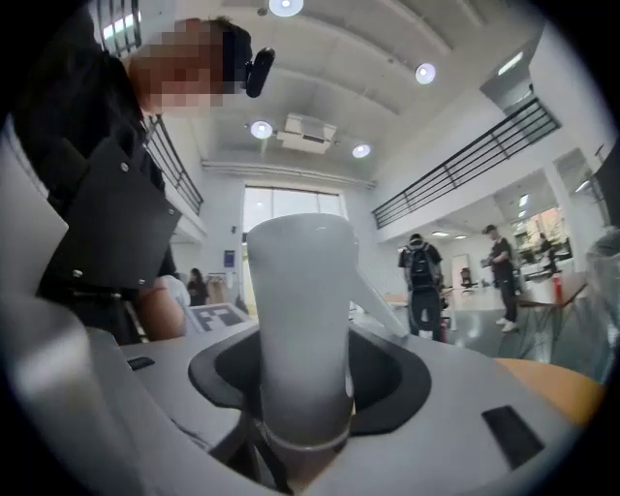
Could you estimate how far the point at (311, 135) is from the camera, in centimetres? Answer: 371.5 centimetres from the camera.
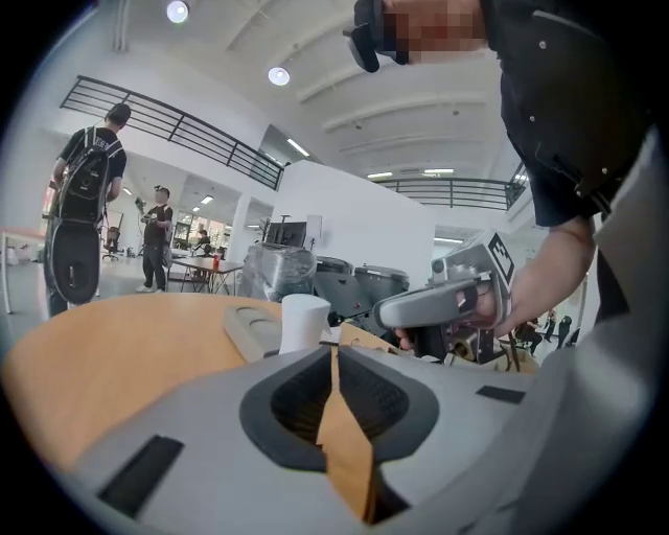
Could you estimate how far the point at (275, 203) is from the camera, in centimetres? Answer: 481.6 centimetres from the camera.
